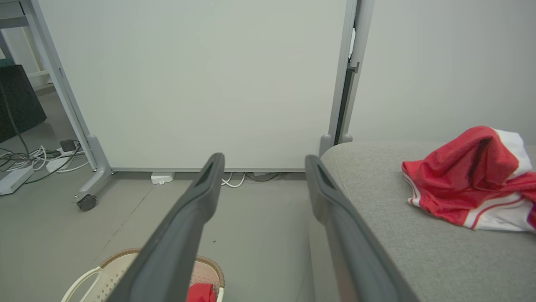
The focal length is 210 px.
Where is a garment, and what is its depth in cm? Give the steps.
Location: (471, 180)
Opposite edges: (468, 227), (470, 128)
Size in the image = √((470 - 468)² + (227 - 128)²) = 99 px
Real size ≈ 12.8 cm
Depth = focal length × real size / size in the image = 210 × 12.8 / 99 = 27.2 cm
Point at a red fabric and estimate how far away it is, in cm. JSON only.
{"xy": [199, 290], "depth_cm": 45.1}
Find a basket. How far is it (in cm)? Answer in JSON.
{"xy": [207, 274], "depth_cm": 45.0}
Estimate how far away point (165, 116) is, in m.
0.763
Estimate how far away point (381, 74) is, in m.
0.661
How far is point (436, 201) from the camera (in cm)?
26.9
